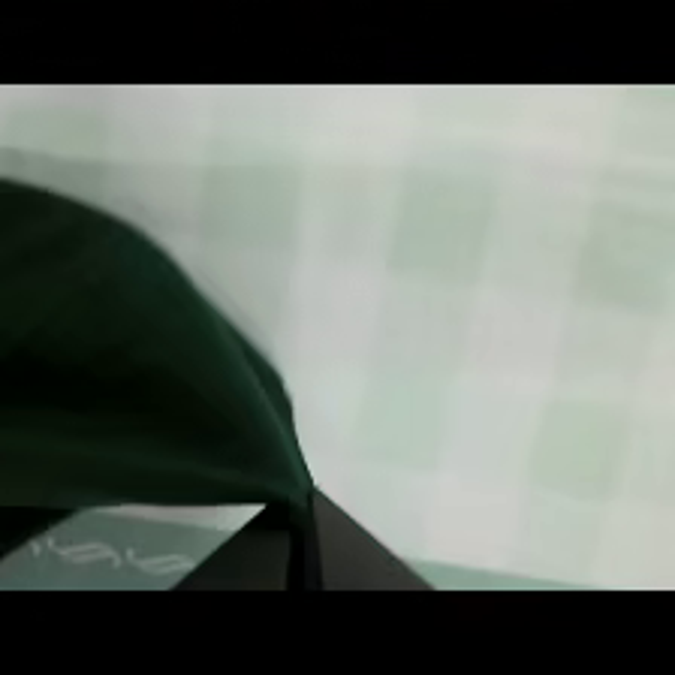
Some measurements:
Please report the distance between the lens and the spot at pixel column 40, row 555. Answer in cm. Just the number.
30.6
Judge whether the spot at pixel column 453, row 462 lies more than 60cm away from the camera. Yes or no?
No
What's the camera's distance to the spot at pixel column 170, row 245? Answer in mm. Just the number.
295
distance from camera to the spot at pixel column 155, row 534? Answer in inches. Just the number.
12.0
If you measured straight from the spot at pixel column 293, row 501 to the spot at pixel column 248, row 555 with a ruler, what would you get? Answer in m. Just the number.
0.041
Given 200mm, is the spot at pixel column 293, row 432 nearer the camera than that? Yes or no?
No
